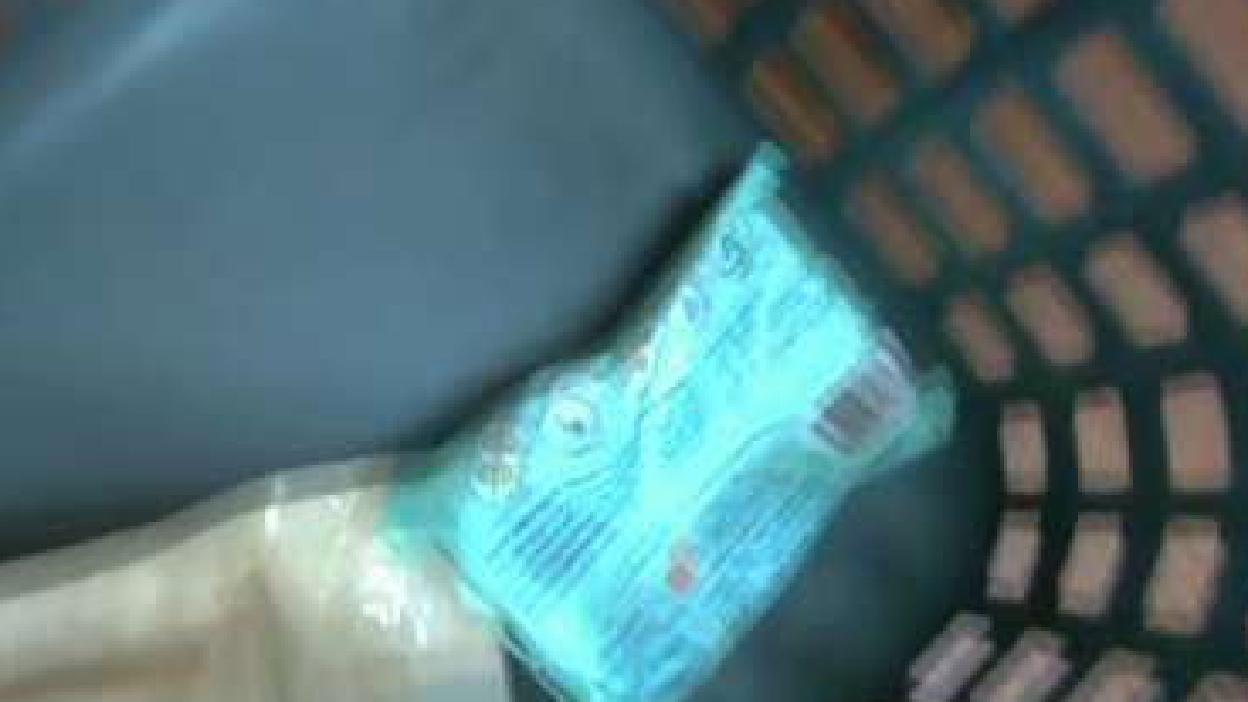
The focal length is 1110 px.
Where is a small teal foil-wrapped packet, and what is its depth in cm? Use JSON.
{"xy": [686, 452], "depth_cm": 23.0}
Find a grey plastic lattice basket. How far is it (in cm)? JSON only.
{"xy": [1215, 276], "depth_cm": 18.4}
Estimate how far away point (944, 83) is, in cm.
19.9
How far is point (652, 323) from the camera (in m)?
0.228
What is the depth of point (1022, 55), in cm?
18.3
